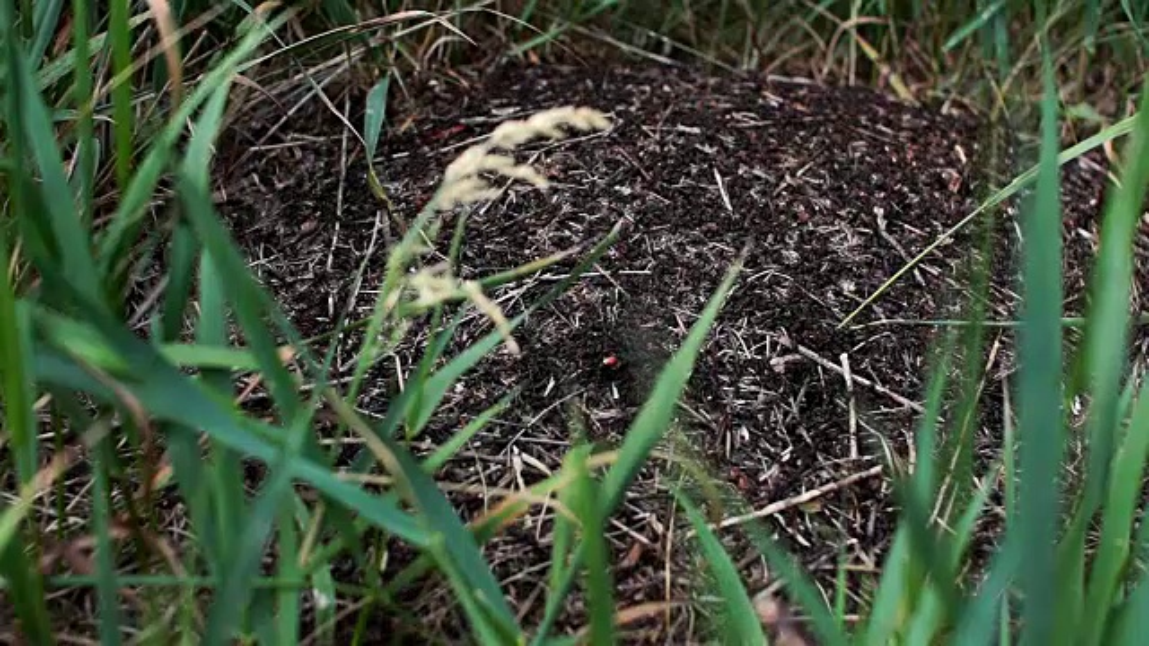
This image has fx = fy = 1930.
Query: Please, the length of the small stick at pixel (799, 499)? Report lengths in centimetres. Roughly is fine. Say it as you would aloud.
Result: eight centimetres
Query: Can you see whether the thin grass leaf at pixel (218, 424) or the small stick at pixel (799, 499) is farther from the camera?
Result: the small stick
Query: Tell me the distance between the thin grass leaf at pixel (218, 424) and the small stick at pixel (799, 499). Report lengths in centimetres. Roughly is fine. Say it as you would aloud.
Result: thirty centimetres
